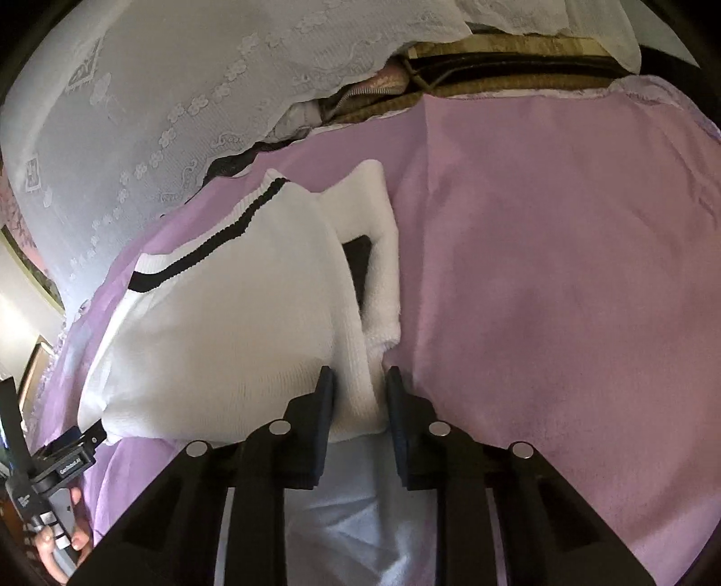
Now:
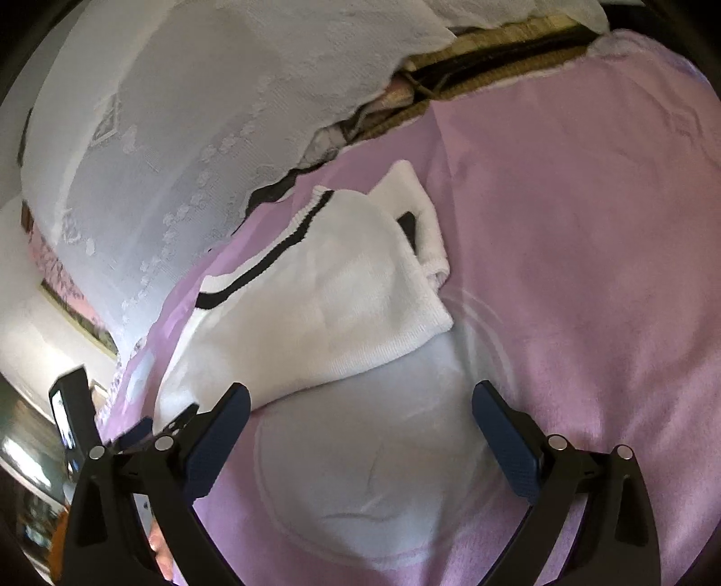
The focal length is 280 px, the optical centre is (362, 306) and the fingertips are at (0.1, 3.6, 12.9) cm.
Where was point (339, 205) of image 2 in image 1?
[282, 202]
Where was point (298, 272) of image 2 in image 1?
[230, 276]
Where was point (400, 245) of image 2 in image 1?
[340, 283]
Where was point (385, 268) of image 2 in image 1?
[316, 309]
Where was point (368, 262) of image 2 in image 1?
[299, 293]
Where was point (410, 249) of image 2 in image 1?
[352, 294]
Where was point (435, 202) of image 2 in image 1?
[401, 226]
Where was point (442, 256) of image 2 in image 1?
[394, 318]
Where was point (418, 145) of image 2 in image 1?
[397, 145]
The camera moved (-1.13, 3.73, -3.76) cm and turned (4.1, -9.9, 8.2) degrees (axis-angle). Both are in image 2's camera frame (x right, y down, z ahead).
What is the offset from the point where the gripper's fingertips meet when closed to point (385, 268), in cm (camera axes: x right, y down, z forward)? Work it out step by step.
Same point in image 1: (316, 309)
Lens distortion: small
With the camera's turn undone = (316, 309) rotated by (-4.1, 9.9, -8.2) degrees = (367, 332)
Disparity in y = 332 - 268 = 64 px
Pixels from centre = 332 - 306 = 26 px
Depth = (focal length × move down - pixels from centre × move ahead) / disparity = (280 × 3.73 - 26 × (-3.76)) / 64 = (1044.4 - (-97.76)) / 64 = 1142.16 / 64 = 17.8 cm
Right of the camera = (x - centre x) × depth / focal length = (385 - 362) × 17.8 / 280 = 1.5 cm
Down from the camera = (y - centre y) × depth / focal length = (268 - 306) × 17.8 / 280 = -2.4 cm
Offset = (right, down, depth) - fingertips = (1.5, -2.4, 17.8) - (0.1, 3.6, 12.9) = (1.4, -6.0, 4.9) cm
If I closed now, would that point be between the fingertips? no
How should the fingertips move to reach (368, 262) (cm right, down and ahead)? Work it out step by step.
Same point in image 1: (299, 293)
Lens distortion: small
With the camera's turn undone = (299, 293) rotated by (-4.1, 9.9, -8.2) degrees = (348, 319)
Disparity in y = 319 - 262 = 57 px
Pixels from centre = 319 - 306 = 13 px
Depth = (focal length × move down - pixels from centre × move ahead) / disparity = (280 × 3.73 - 13 × (-3.76)) / 57 = (1044.4 - (-48.88)) / 57 = 1093.28 / 57 = 19.2 cm
Right of the camera = (x - centre x) × depth / focal length = (368 - 362) × 19.2 / 280 = 0.4 cm
Down from the camera = (y - centre y) × depth / focal length = (262 - 306) × 19.2 / 280 = -3.0 cm
Offset = (right, down, depth) - fingertips = (0.4, -3.0, 19.2) - (0.1, 3.6, 12.9) = (0.3, -6.6, 6.3) cm
If I closed now, would that point be between the fingertips? no
